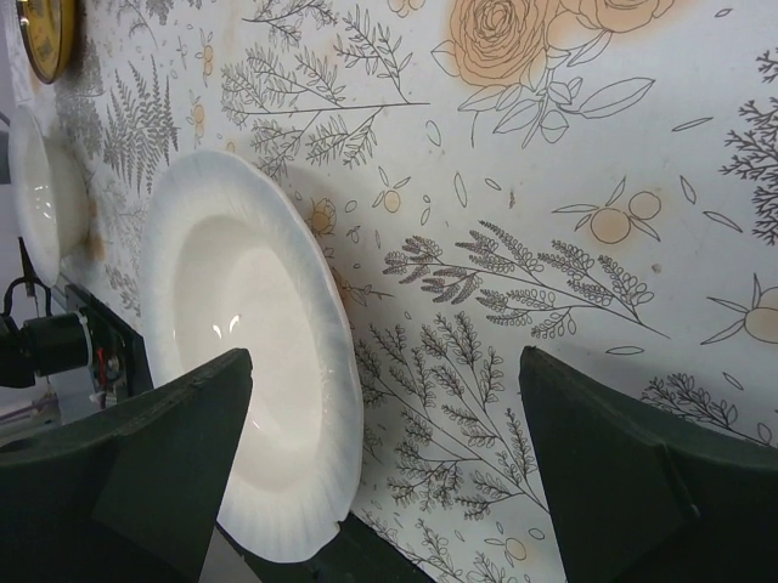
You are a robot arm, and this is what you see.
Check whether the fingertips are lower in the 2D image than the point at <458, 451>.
No.

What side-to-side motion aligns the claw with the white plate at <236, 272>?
About 0.090m to the left, I think.

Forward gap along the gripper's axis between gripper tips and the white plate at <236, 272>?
Roughly 0.111m.

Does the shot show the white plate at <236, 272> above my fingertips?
Yes.

